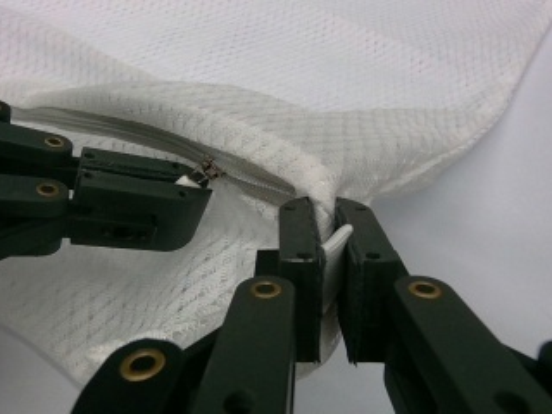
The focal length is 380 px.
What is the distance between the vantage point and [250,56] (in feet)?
0.84

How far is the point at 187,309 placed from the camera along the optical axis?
14.8 cm

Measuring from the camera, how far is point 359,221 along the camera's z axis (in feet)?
0.30

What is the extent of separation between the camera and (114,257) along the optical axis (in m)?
0.17

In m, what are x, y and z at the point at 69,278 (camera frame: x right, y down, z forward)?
(-0.090, 0.031, 0.166)

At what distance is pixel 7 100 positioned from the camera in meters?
0.22

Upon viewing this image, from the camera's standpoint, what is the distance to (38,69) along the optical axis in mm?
241

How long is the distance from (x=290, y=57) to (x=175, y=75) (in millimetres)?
78

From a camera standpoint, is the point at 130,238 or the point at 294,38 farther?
the point at 294,38

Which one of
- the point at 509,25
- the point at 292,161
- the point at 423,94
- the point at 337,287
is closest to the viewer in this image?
the point at 337,287

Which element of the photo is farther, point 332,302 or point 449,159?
point 449,159

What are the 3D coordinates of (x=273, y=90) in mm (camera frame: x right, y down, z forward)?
(-1, -73, 236)

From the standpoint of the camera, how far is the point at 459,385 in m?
0.05

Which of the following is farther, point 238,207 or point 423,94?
point 423,94

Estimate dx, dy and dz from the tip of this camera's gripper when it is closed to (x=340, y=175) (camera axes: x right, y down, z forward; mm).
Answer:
(10, -17, 17)

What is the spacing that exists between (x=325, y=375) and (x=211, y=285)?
5.7 cm

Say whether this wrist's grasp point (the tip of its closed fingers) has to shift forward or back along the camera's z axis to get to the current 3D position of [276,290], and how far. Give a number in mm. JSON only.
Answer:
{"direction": "back", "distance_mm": 40}

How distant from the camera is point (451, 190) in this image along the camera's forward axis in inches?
7.73

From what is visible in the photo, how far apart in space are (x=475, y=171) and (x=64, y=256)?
0.21 m

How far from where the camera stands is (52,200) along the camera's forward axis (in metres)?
0.11

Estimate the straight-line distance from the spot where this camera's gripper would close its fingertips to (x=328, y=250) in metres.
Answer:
0.03

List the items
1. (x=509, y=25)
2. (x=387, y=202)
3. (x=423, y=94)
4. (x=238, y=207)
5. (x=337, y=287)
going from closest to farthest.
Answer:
(x=337, y=287), (x=238, y=207), (x=387, y=202), (x=423, y=94), (x=509, y=25)

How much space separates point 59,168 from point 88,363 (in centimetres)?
8.0

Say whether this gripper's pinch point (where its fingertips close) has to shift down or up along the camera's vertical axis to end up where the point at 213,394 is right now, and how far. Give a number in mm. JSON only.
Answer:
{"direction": "down", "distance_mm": 18}

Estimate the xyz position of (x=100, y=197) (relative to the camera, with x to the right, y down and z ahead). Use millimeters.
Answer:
(-43, -2, 94)

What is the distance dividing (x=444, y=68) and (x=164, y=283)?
0.748ft

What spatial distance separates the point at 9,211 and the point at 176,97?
0.234 ft
